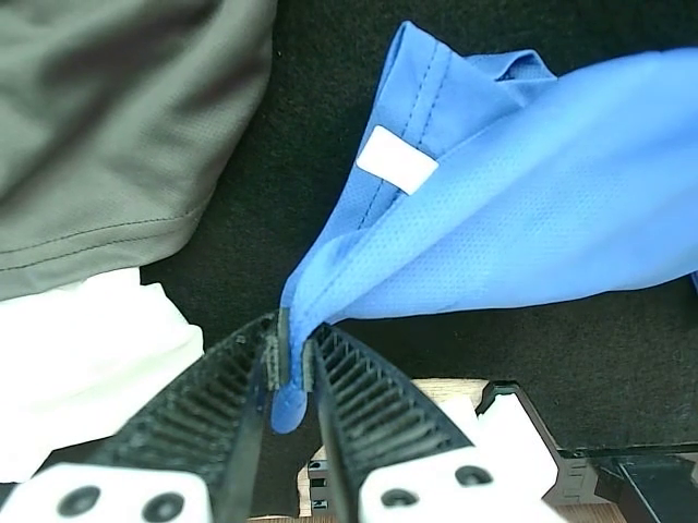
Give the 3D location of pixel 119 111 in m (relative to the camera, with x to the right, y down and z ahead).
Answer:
(-0.091, -0.057, 0.197)

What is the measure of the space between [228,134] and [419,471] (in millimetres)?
162

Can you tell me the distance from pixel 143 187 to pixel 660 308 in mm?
252

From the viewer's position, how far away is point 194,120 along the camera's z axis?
0.647 feet

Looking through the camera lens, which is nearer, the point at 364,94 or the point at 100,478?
the point at 100,478

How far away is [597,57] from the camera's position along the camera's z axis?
0.201 m

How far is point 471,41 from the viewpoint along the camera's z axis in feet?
0.670

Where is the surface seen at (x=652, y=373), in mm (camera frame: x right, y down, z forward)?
(161, 62, 263)

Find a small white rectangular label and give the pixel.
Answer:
(397, 157)

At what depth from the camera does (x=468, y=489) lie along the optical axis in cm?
7.7

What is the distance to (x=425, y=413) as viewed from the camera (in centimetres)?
9.6

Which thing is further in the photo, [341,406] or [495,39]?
[495,39]

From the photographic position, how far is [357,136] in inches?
8.62

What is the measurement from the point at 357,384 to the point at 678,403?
0.246m

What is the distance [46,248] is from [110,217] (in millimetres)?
31

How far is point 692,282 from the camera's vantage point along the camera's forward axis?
0.789 ft

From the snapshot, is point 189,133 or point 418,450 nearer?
point 418,450

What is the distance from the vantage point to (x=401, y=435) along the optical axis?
0.090 metres
